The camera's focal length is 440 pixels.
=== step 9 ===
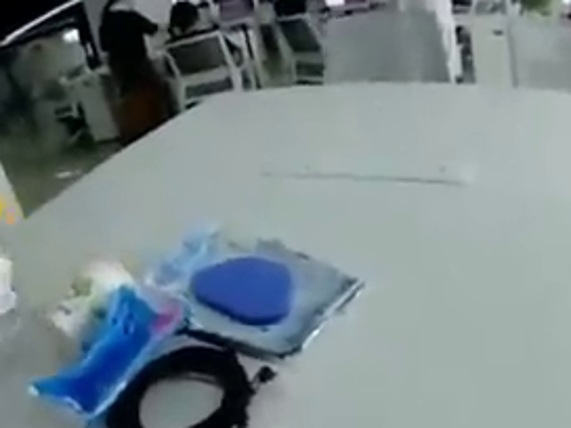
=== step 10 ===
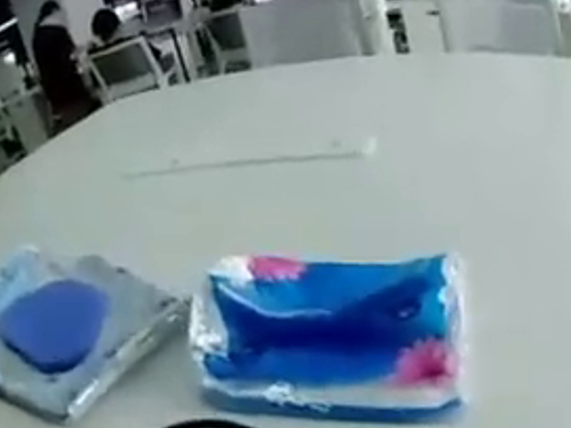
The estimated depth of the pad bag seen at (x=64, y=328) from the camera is 10 in.
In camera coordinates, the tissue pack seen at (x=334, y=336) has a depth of 8 in.
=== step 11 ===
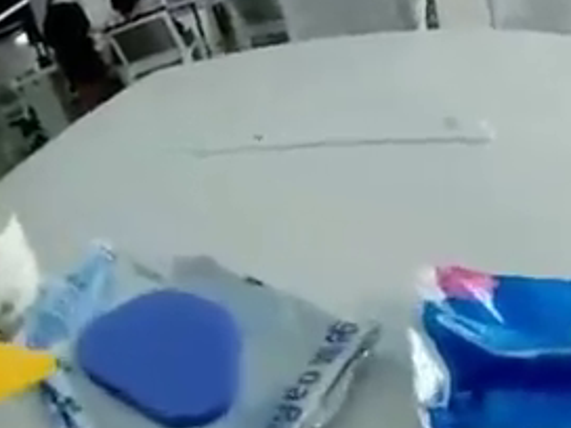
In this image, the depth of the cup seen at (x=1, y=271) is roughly 9 in.
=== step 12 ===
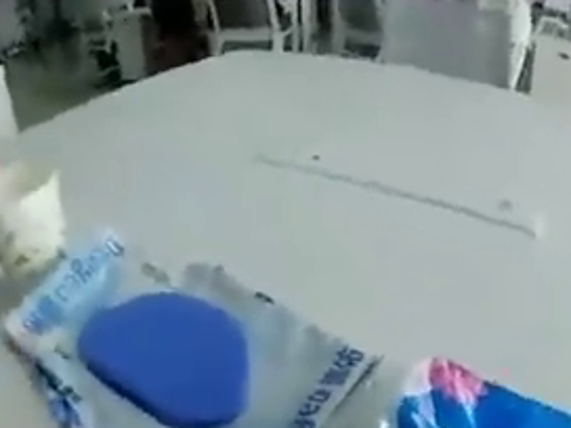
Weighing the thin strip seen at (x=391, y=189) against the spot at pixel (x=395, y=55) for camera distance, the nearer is the thin strip seen at (x=391, y=189).
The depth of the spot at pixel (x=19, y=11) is 168 in.
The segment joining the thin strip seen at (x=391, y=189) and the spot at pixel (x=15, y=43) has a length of 219 in.
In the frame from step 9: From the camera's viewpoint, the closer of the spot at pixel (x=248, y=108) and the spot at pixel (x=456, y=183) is the spot at pixel (x=456, y=183).
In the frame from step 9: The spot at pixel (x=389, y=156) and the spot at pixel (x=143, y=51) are 131 in apart.
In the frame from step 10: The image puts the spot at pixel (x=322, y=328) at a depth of 8 in.
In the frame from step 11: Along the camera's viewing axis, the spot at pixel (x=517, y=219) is 11 in out.
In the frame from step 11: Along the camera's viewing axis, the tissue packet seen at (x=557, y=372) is 6 in out.
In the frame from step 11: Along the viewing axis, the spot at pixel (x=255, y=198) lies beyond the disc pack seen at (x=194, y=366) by 6 in.
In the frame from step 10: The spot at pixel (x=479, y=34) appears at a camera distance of 51 in.
